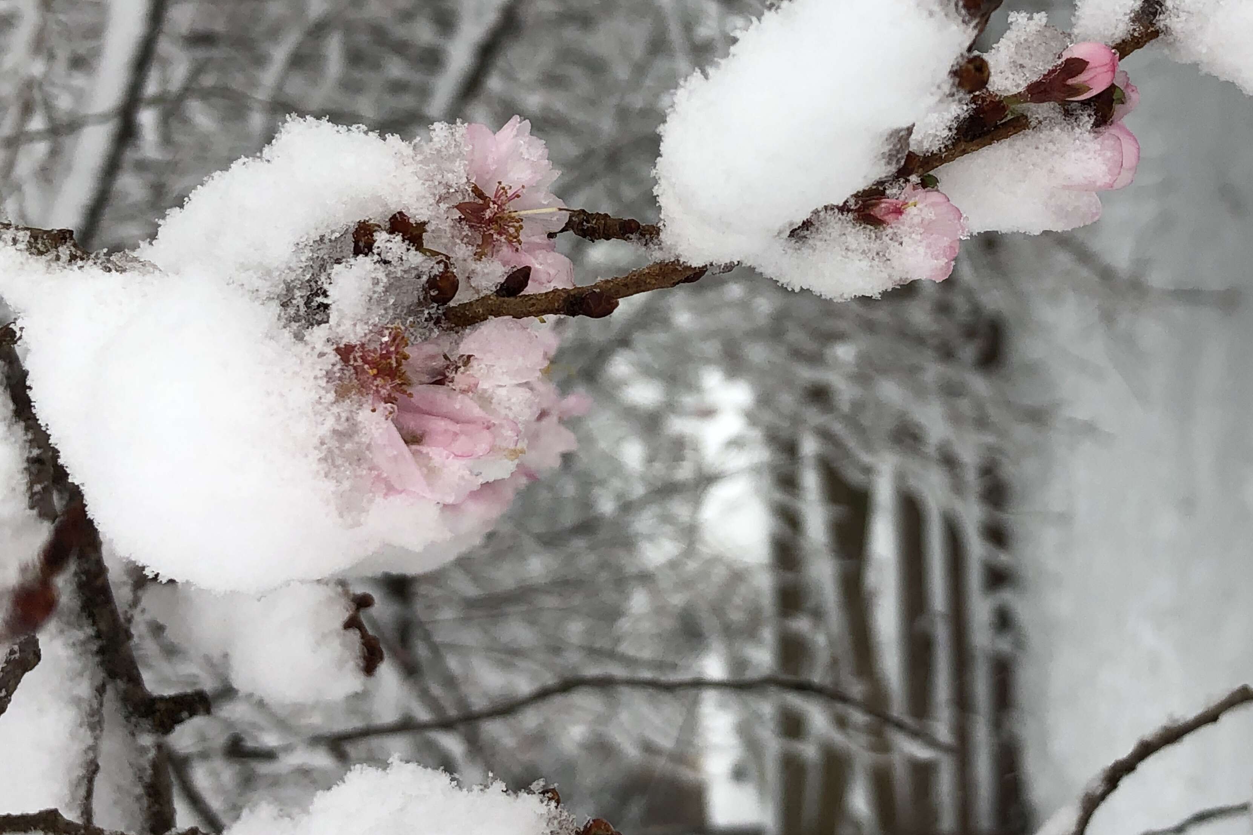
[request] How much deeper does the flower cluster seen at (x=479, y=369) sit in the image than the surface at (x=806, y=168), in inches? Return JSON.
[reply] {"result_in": 0.9}
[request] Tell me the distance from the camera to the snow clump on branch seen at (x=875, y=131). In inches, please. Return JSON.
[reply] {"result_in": 5.3}
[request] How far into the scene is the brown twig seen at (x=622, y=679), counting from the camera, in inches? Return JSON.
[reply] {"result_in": 9.9}
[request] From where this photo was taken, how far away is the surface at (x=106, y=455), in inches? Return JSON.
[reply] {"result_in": 5.7}
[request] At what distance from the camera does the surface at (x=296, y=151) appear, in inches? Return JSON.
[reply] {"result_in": 6.5}
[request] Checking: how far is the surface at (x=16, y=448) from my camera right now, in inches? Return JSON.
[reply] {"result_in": 6.5}
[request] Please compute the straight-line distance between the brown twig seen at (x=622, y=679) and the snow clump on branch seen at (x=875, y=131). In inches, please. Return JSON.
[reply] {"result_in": 6.7}
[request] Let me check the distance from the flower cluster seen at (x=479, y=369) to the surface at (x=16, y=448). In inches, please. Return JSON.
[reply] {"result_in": 2.9}
